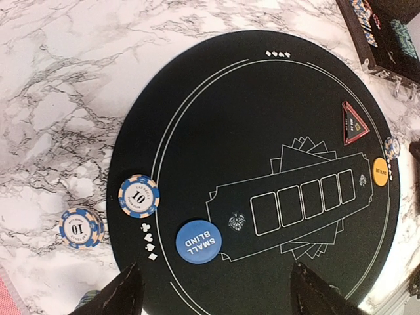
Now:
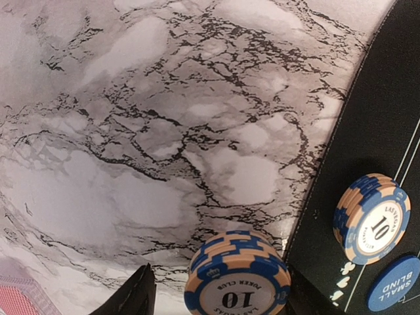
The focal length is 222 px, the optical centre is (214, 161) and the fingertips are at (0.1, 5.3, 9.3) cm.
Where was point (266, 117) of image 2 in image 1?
[84, 163]
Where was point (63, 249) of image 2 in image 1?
[19, 236]
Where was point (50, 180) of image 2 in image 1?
[14, 201]
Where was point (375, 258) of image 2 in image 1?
[145, 214]
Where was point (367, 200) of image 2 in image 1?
[123, 184]
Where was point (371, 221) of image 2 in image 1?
[130, 193]
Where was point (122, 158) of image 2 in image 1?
[41, 186]
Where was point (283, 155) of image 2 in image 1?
[93, 175]
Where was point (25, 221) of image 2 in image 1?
[1, 226]
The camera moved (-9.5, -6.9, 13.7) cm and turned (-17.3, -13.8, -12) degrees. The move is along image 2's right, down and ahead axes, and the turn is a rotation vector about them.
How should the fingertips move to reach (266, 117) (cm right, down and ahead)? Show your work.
Same point in image 1: (84, 163)
Lens distortion: too large to triangulate
Depth by eye ≈ 8.2 cm
Right of the camera = (x − centre x) × depth / focal length = (266 − 214) × 8.2 / 222 = 1.9 cm
Down from the camera = (y − centre y) × depth / focal length = (117 − 161) × 8.2 / 222 = -1.6 cm
Offset = (right, down, depth) − fingertips = (1.9, -1.6, 8.2) − (0.1, 5.3, 9.3) = (1.8, -6.9, -1.1) cm
Between the fingers? no
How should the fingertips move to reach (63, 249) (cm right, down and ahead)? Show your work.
Same point in image 1: (19, 236)
Lens distortion: large, but it mostly cancels out here
Corrected for the turn = (19, 236) rotated by (17.3, 13.8, 12) degrees = (99, 131)
Shift in y = 131 − 249 = -118 px
Pixels from centre = 131 − 161 = -30 px
Depth = (focal length × move down − pixels from centre × move ahead) / shift = (222 × (-6.9) − (-30) × 13.7) / (-118) = (-1531.8 − (-411)) / (-118) = -1120.8 / (-118) = 9.5 cm
Right of the camera ≈ -8.2 cm
Down from the camera ≈ 4.8 cm
Offset = (right, down, depth) − fingertips = (-8.2, 4.8, 9.5) − (0.1, 5.3, 9.3) = (-8.3, -0.5, 0.2) cm
Between the fingers? no
